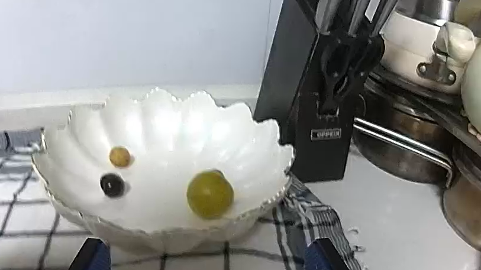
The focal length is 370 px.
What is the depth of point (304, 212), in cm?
40.5
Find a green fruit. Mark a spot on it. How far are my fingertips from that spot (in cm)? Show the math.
Where the fingertips would meet: pixel (210, 245), depth ≈ 12.9 cm
Green fruit: pixel (210, 195), depth ≈ 36.1 cm
Forward = object depth - fingertip depth = 36.1 - 12.9 = 23.2 cm
Right of the fingertips ≈ 0.1 cm
Down from the fingertips ≈ 1.4 cm
Straight-line distance = √(forward² + right² + down²) = √(23.2² + 0.1² + 1.4²) = 23.2 cm
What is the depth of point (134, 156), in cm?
47.6
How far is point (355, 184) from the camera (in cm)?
46.1
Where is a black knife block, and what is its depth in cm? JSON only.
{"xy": [292, 83], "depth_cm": 41.4}
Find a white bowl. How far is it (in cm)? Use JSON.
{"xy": [174, 139], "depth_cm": 50.1}
